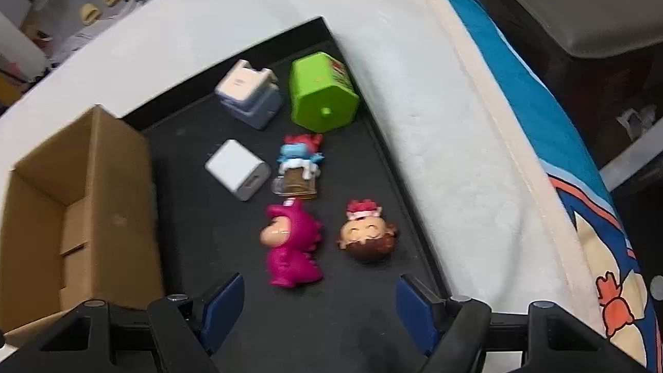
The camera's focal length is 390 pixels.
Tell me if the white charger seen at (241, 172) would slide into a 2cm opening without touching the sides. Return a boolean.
False

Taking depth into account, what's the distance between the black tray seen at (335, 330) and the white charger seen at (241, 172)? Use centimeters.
15cm

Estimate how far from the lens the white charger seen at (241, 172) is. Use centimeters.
Somewhere near 33cm.

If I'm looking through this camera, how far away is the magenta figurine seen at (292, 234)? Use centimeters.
Roughly 28cm.

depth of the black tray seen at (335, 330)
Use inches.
Close to 11in.

